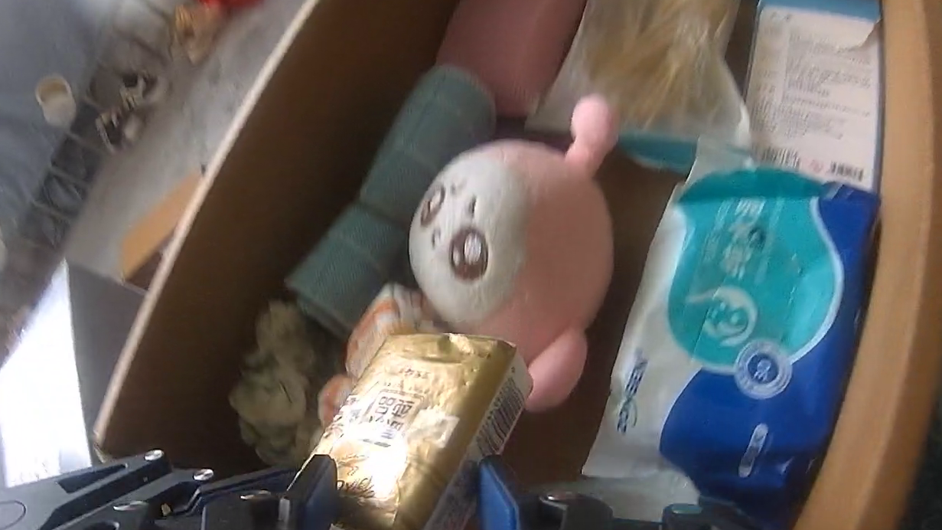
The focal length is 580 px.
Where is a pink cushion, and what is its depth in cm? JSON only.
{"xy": [510, 29], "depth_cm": 29.8}
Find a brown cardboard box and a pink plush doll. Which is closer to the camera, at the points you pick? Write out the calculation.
Brown cardboard box: pixel (311, 126), depth ~ 28.2 cm
Pink plush doll: pixel (510, 233), depth ~ 21.5 cm
Comparison: 21.5 < 28.2
Answer: pink plush doll
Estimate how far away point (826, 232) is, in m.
0.160
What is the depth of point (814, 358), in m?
0.156
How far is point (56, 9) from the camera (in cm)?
155.9
